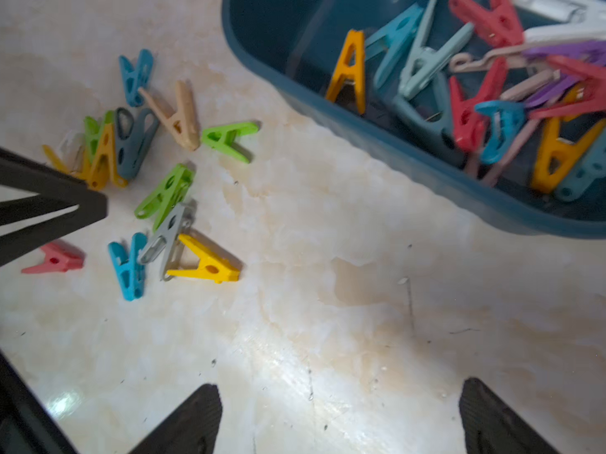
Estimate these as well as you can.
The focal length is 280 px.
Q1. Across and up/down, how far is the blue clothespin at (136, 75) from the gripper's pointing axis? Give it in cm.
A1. left: 18.9 centimetres, then up: 10.2 centimetres

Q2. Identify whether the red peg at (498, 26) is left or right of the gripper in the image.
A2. right

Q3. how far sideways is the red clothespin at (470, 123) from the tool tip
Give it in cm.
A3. right: 7.1 centimetres

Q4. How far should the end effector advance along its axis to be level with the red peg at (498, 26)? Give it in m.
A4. approximately 0.153 metres

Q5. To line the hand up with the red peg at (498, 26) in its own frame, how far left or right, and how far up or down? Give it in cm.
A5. right: 9.7 centimetres, then up: 12.3 centimetres

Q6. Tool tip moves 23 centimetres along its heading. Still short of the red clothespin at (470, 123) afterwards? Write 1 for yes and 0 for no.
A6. 0

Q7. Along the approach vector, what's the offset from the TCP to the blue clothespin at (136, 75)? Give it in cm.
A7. approximately 22.5 centimetres

